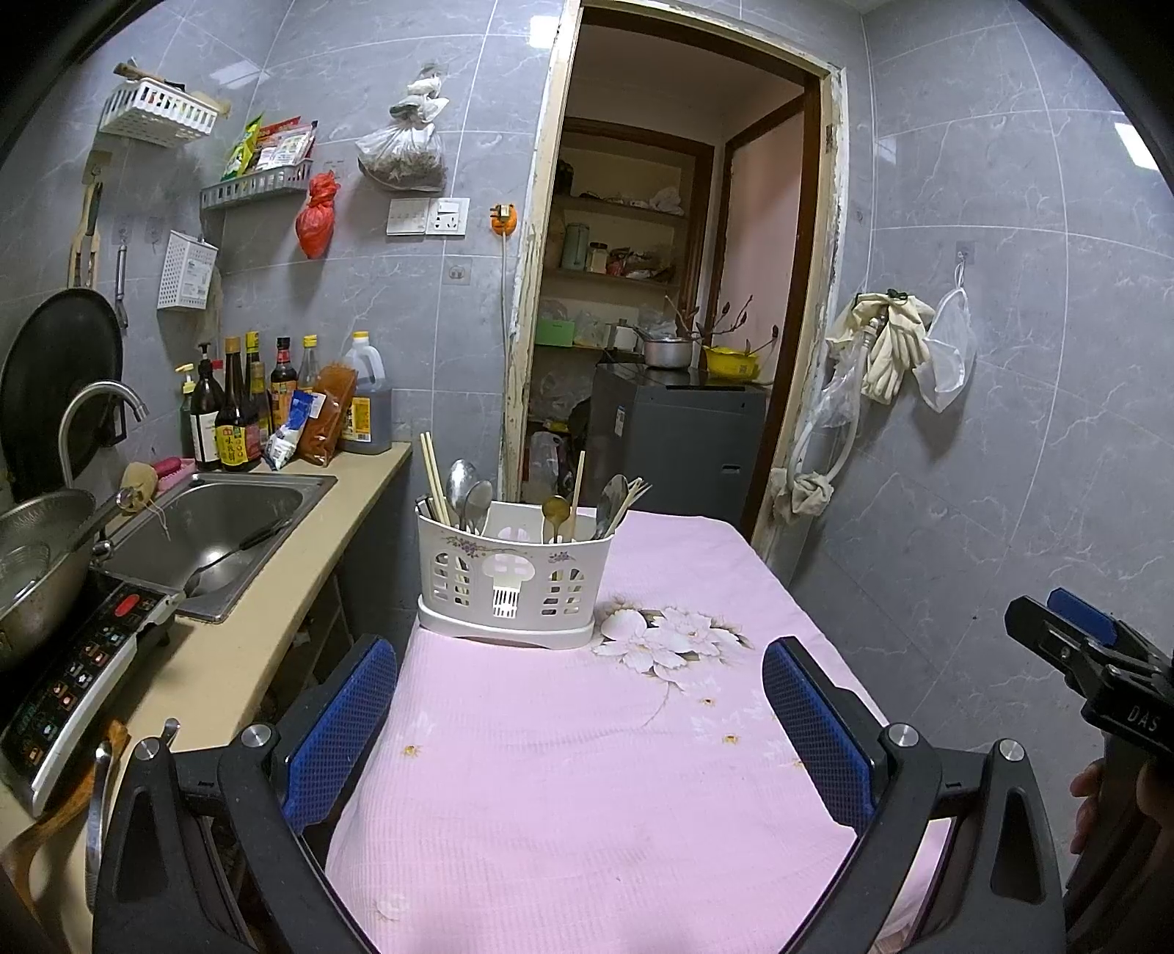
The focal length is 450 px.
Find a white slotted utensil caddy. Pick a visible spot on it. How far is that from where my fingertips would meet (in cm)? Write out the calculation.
Where the fingertips would meet: pixel (579, 630), depth ≈ 13.1 cm
White slotted utensil caddy: pixel (503, 588), depth ≈ 41.6 cm
Ahead = object depth - fingertip depth = 41.6 - 13.1 = 28.5 cm
Right of the fingertips ≈ -7.1 cm
Down from the fingertips ≈ 3.6 cm
Total distance = sqrt(ahead^2 + right^2 + down^2) = sqrt(28.5^2 + (-7.1)^2 + 3.6^2) = 29.6 cm
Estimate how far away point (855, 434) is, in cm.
94.3
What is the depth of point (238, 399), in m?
0.677
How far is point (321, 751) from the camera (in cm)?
6.7
